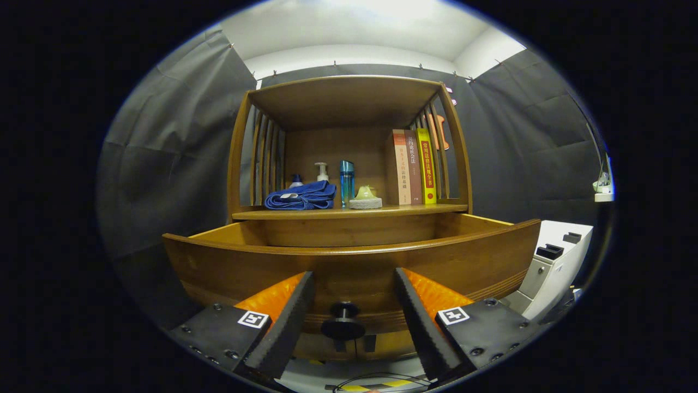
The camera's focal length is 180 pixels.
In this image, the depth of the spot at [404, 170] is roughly 549 millimetres.
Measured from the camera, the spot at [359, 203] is 411 millimetres away.
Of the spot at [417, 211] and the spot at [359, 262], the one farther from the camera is the spot at [417, 211].
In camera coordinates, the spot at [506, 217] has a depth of 1111 millimetres.
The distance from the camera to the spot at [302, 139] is 720 millimetres.
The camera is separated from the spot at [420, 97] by 457 millimetres.
